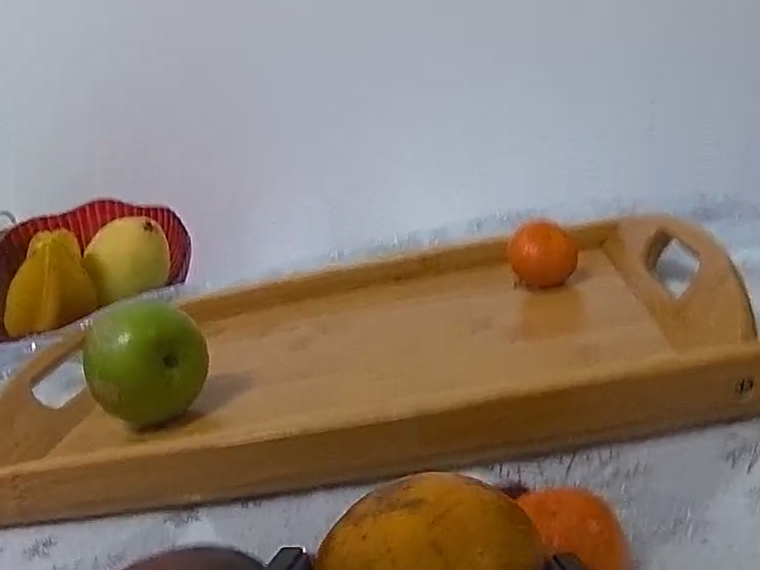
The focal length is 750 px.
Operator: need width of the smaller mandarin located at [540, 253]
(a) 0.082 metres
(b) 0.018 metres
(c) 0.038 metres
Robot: c
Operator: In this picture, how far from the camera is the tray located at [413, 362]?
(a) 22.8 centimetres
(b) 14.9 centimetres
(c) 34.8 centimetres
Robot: c
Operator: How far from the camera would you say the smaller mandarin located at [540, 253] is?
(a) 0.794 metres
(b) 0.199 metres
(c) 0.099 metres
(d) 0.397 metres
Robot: d
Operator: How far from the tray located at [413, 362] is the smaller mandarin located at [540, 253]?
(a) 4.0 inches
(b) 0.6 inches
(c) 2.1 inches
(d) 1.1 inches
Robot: a
